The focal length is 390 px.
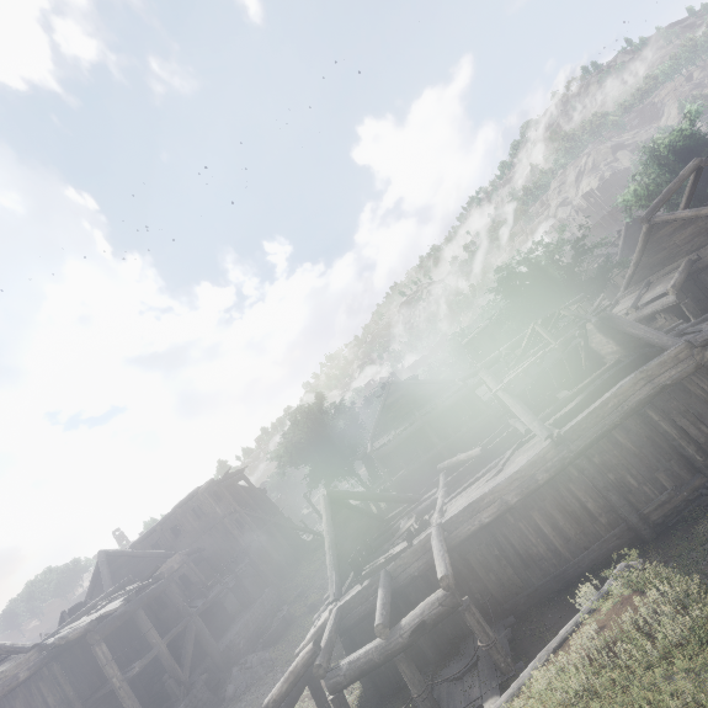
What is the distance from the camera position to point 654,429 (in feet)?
35.9

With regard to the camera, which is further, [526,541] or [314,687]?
[314,687]

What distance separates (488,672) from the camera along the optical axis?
9824 mm

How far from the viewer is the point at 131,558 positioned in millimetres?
26190

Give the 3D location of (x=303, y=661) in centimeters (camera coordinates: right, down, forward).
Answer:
(-143, 884, 1112)

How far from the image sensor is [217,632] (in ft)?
78.6

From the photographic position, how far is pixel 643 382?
11.2m

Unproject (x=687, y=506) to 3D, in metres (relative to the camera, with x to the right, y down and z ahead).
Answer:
(9.29, 4.27, 10.48)

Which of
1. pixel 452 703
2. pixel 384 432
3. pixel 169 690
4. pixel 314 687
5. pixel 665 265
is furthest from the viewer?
pixel 384 432

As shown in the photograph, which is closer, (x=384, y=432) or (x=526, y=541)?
(x=526, y=541)

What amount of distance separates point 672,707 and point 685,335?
12840 mm

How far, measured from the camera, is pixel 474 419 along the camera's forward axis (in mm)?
29511

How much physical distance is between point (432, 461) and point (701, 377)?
850 inches

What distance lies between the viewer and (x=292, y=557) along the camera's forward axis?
33.3 meters

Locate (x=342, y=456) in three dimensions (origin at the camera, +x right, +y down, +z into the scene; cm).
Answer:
(-111, 1100, 4174)

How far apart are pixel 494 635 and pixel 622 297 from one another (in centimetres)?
1973

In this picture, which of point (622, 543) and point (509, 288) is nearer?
point (622, 543)

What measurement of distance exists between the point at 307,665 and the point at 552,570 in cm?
761

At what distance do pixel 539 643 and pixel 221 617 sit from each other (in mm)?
22109

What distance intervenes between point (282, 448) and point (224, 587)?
688 inches

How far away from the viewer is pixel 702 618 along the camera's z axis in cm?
390

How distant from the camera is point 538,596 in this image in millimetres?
11211

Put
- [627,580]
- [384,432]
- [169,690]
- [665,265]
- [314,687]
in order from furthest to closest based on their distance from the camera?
[384,432] → [665,265] → [169,690] → [314,687] → [627,580]
